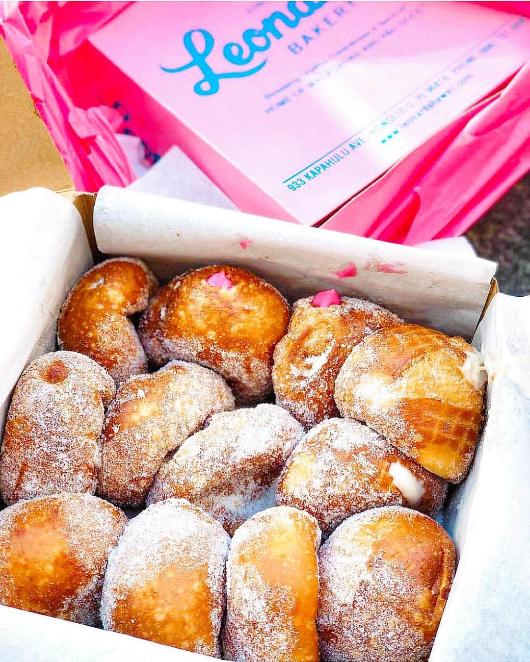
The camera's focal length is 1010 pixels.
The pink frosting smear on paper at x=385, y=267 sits 609 mm from the camera.
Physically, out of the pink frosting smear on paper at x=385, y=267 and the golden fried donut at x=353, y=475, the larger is the golden fried donut.
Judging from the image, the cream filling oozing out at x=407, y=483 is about 26 mm long.
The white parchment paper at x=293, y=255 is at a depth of 616 mm.
